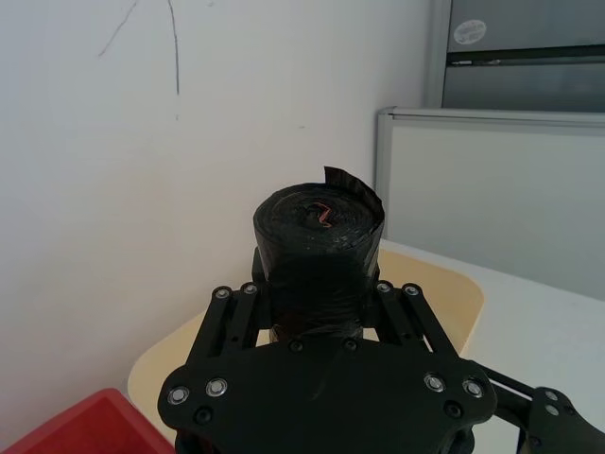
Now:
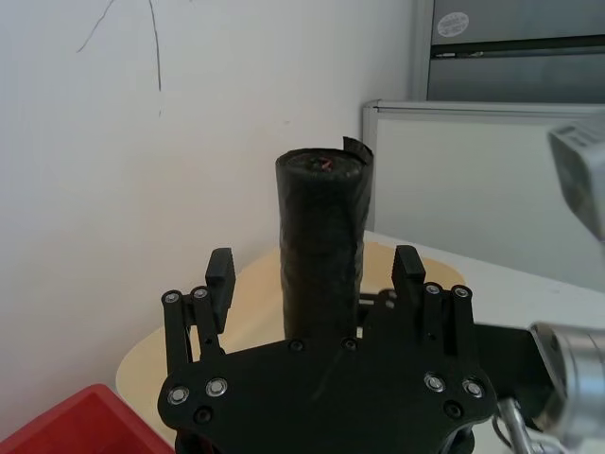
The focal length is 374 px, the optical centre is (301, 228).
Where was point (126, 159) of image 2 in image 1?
[142, 161]
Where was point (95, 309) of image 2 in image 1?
[108, 312]
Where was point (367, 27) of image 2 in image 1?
[383, 34]
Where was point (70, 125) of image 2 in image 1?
[89, 127]
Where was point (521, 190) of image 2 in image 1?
[538, 200]
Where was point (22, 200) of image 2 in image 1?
[40, 200]
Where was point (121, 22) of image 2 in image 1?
[142, 25]
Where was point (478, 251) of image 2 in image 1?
[493, 260]
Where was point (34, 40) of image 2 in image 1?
[57, 42]
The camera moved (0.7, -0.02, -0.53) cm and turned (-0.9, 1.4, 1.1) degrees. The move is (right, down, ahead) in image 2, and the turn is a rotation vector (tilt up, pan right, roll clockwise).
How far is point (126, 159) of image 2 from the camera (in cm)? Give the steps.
Same point in image 1: (142, 161)
Lens distortion: small
Without the rotation = (142, 161) rotated by (0.9, -1.4, -1.1) degrees = (129, 157)
Parallax in x = 129 − 126 = 3 px, too small to triangulate
Depth by eye ≈ 37.5 cm
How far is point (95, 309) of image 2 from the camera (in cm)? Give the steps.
Same point in image 1: (108, 312)
Lens distortion: small
Without the rotation = (108, 312) rotated by (0.9, -1.4, -1.1) degrees = (99, 311)
Parallax in x = 99 − 95 = 4 px, too small to triangulate
Depth by eye ≈ 38.7 cm
